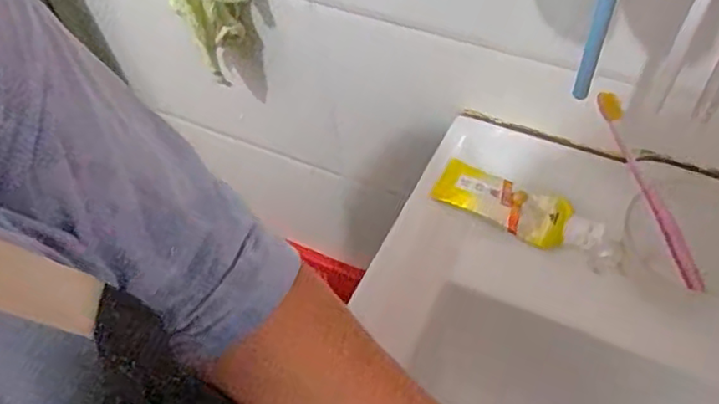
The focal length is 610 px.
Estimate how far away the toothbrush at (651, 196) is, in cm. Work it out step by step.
Edge pixels: (602, 92), (699, 292)
Physical size parallel to the image plane ≈ 18.4 cm
Size in pixels = √((699 − 602)² + (292 − 92)²) = 222 px
Distance from the camera = focal length × physical size ÷ size in pixels = 610 × 18.4 ÷ 222 = 50.6 cm
